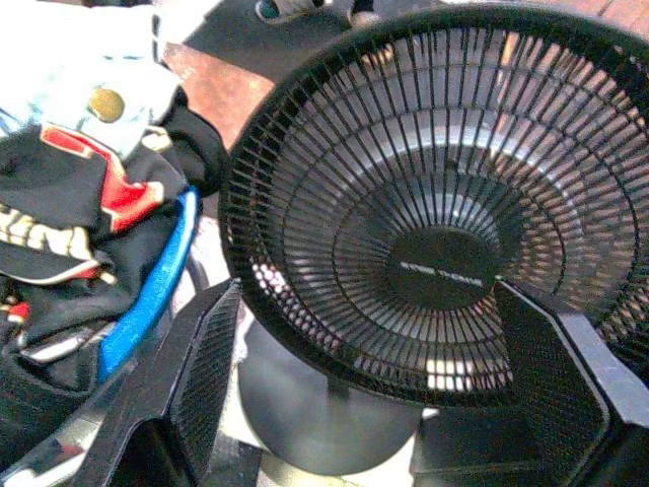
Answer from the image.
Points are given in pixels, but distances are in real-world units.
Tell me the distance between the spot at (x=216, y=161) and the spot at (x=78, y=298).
11.1 cm
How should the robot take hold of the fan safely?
Make sure it is switched off, then hold it gently by its base or outer frame without poking between the grille bars.
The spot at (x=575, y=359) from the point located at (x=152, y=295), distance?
19.2 cm
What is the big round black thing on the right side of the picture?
An electric fan
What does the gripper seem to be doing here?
Reaching toward a fan
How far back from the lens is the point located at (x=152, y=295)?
21.3 cm
